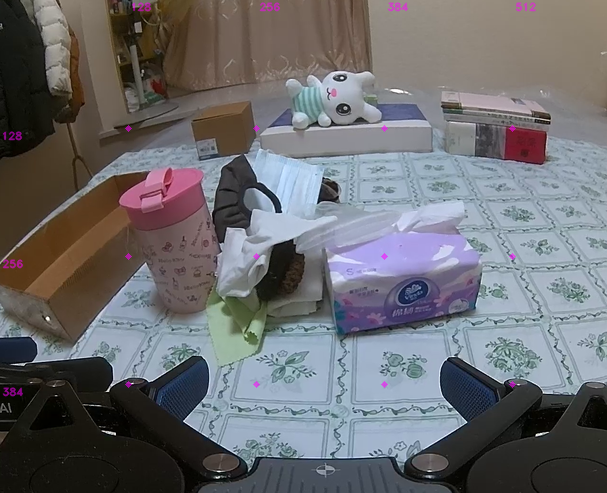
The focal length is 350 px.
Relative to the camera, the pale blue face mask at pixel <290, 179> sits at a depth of 47.3 centimetres.
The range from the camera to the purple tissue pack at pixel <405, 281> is 28.7 centimetres.
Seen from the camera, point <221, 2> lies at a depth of 193.3 centimetres.
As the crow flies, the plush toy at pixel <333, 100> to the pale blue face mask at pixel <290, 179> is 30.9 centimetres.
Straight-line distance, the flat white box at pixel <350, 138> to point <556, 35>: 137.5 centimetres.
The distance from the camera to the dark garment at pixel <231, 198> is 39.9 centimetres.
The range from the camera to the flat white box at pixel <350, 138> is 70.5 centimetres.
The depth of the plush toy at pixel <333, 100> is 68.7 centimetres.
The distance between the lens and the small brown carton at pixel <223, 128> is 79.1 centimetres.
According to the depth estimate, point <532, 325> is 28.6 centimetres from the camera.
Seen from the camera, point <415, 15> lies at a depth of 124.3 centimetres.
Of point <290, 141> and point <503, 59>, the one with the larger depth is point <503, 59>.
